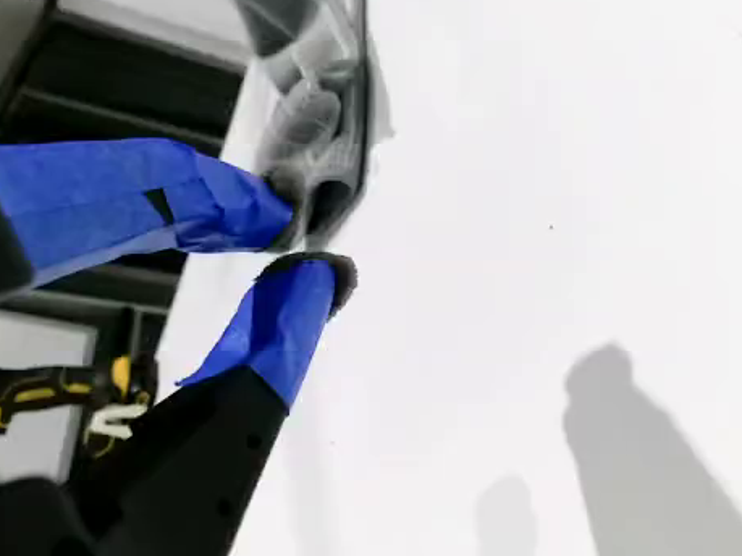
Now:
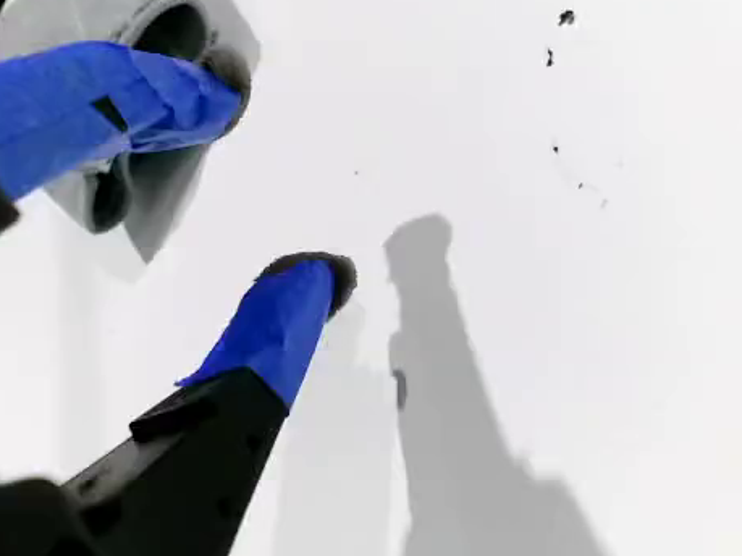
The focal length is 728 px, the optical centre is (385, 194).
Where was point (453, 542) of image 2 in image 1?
out of view
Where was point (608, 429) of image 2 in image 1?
out of view
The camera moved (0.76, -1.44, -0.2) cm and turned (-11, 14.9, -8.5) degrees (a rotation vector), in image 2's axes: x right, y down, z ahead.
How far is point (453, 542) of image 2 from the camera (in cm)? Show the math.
Same point in image 1: out of view, so can't triangulate
Estimated depth ≈ 12.9 cm
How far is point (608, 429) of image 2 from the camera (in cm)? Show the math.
Same point in image 1: out of view, so can't triangulate
Estimated depth ≈ 11.4 cm
